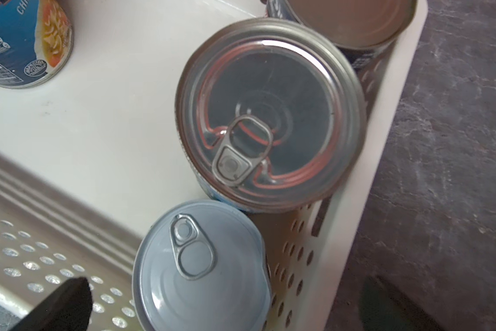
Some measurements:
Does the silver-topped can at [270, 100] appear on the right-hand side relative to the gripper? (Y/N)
Y
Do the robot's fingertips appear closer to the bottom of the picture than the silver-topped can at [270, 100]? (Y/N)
Y
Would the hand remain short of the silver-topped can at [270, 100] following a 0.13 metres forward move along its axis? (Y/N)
N
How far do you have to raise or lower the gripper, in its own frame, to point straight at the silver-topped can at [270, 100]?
0.038 metres up
